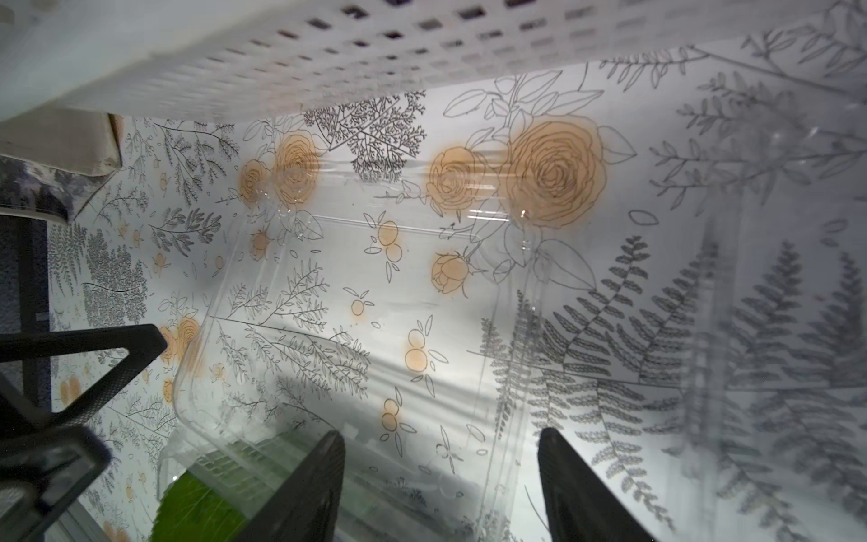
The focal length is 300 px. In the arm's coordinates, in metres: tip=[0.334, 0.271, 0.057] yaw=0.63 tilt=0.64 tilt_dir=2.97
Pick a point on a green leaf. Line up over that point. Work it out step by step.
Green leaf: at (194, 514)
Where the gripper would land: (485, 393)
Error right in the picture: about -0.119 m
Error up in the picture: about -0.056 m
Picture right, in the arm's axes = (cos(yaw), sin(yaw)) = (cos(0.63), sin(0.63)) = (0.808, 0.589)
Picture up, in the arm's axes = (-sin(yaw), cos(yaw)) = (-0.589, 0.808)
Move = error right * picture right + error up * picture up = -0.119 * (0.808, 0.589) + (-0.056) * (-0.589, 0.808) = (-0.063, -0.115) m
New position = tip + move = (0.334, 0.271) + (-0.063, -0.115) = (0.271, 0.156) m
Length of the move = sqrt((-0.063)^2 + (-0.115)^2) = 0.131 m
Lined up before the move (within 0.02 m)? 0.131 >= 0.02, so no
